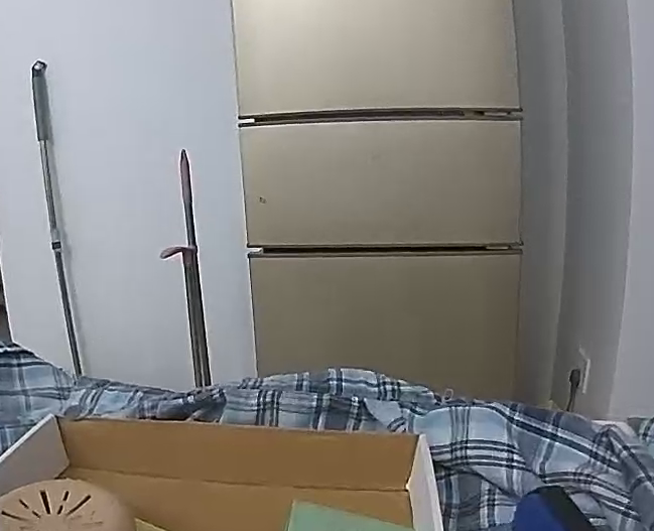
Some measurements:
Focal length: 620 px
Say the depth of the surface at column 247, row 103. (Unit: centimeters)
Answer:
Its depth is about 111.4 cm.
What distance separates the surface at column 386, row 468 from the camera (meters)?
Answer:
About 0.359 m from the camera.
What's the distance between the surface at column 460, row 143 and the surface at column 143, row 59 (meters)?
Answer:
Approximately 0.963 m.
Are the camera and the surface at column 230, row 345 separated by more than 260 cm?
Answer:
No
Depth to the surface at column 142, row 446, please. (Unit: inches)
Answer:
Approximately 14.5 in.
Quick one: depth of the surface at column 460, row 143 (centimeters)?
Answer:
Its depth is about 109.3 cm.
